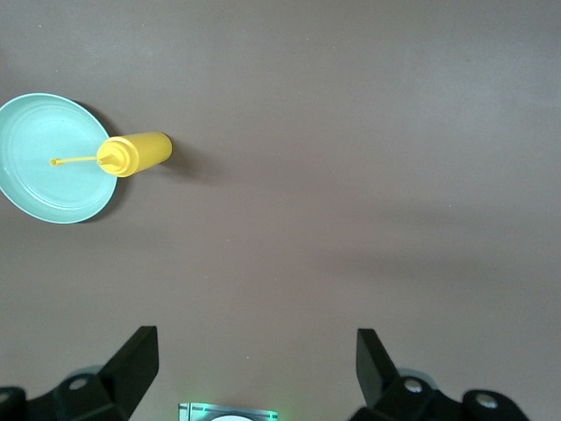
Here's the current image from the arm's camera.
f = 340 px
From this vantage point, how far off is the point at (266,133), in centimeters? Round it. Depth: 52 centimeters.
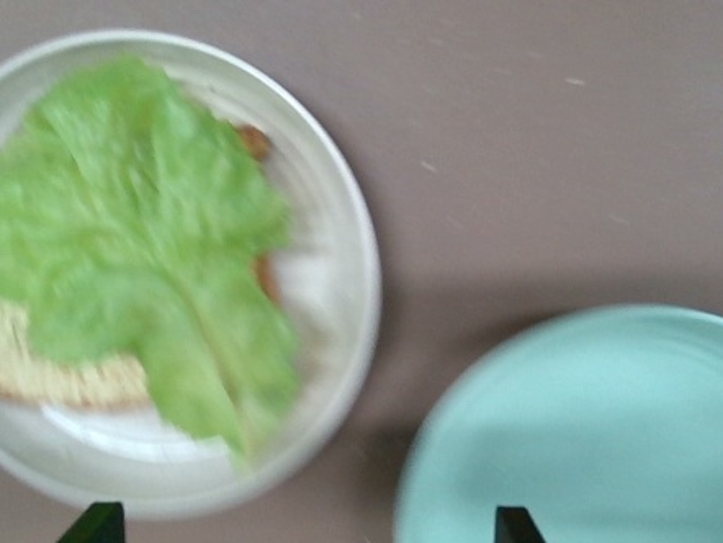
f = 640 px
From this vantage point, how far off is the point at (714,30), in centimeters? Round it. Depth: 27 centimeters.
